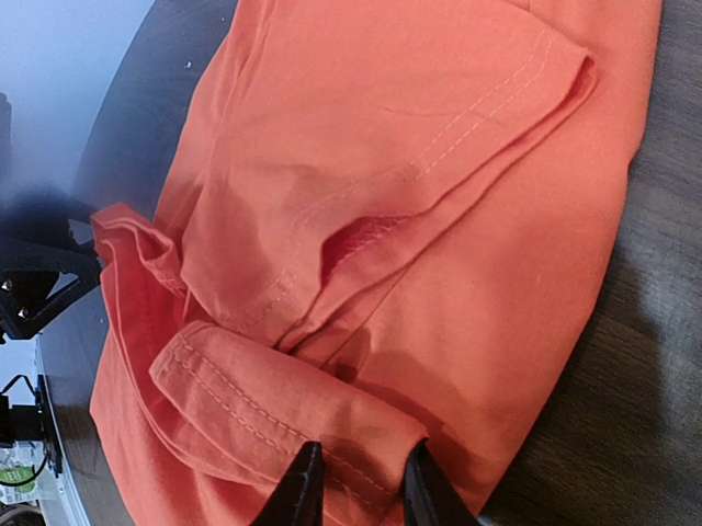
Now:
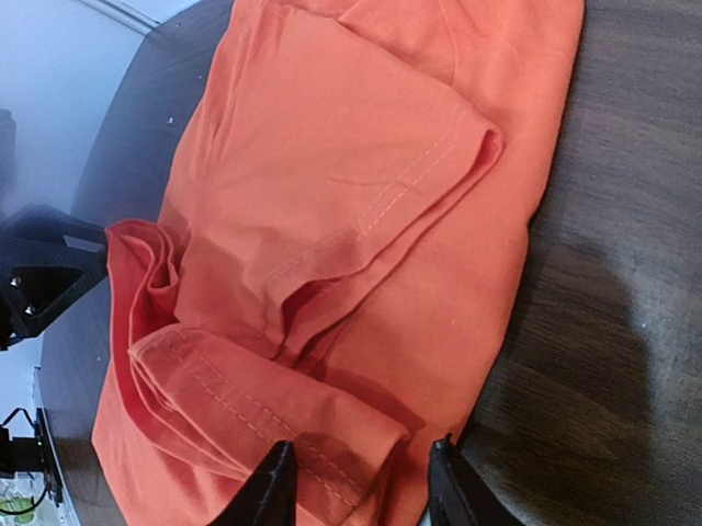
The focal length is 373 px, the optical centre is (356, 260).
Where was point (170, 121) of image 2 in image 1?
[188, 65]
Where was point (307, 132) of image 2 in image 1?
[354, 59]
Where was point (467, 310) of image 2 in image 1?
[558, 264]
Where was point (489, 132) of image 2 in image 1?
[587, 58]
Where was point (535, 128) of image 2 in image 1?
[631, 64]
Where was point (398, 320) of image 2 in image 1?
[471, 274]
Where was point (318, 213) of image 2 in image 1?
[369, 146]
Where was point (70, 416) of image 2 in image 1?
[71, 383]
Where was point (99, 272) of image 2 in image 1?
moved
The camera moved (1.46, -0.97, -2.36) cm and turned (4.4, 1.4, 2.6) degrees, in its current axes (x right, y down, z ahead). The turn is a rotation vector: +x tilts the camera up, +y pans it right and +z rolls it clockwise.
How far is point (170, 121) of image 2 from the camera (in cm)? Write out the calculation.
Match in image 1: (188, 65)
Lens distortion: too large to triangulate
Estimated depth ≈ 29.3 cm
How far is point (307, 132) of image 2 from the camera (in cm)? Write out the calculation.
Match in image 1: (354, 59)
Lens distortion: too large to triangulate
Estimated depth ≈ 15.9 cm
